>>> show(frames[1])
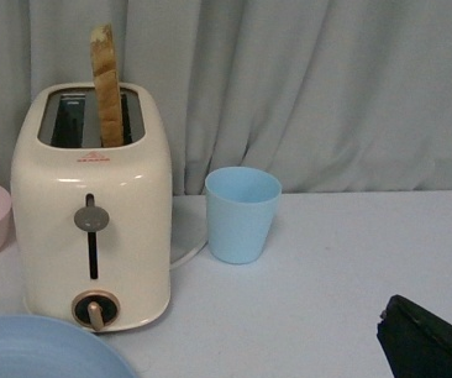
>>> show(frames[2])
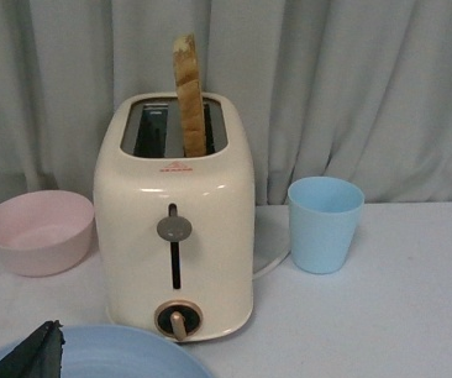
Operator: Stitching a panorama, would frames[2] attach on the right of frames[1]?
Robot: no
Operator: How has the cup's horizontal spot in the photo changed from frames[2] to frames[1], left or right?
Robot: left
